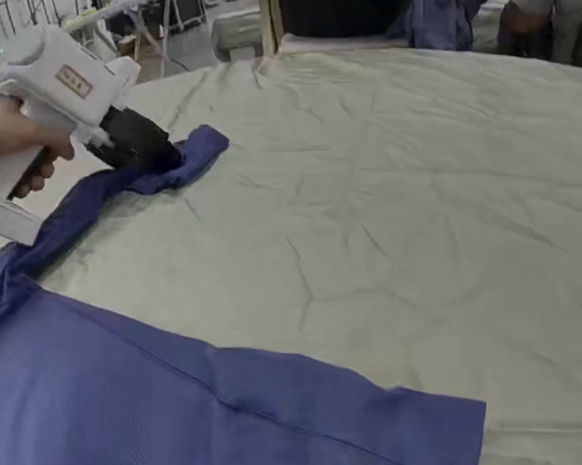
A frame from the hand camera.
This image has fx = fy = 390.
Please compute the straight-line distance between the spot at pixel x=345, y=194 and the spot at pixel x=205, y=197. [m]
About 0.130 m, straight-line.
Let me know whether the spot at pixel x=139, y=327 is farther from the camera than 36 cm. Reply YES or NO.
NO
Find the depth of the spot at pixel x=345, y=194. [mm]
I'd say 325 mm.
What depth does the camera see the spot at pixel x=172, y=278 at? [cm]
The depth is 28.5 cm.
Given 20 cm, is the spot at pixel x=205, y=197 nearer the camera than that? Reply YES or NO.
NO
